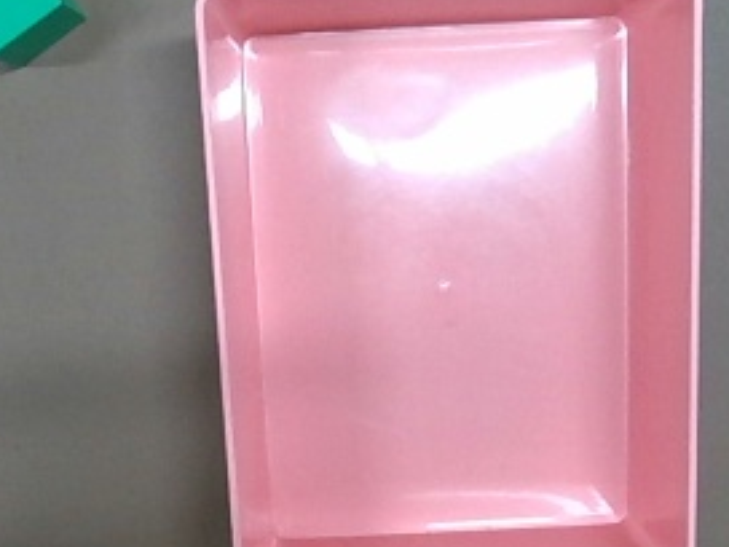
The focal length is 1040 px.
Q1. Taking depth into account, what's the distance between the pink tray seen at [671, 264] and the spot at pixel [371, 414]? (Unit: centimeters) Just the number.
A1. 19.6

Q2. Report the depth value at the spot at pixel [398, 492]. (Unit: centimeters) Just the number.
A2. 63.0

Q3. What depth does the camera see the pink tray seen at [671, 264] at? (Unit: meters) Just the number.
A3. 0.551

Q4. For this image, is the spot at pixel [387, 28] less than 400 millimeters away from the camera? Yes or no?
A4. No

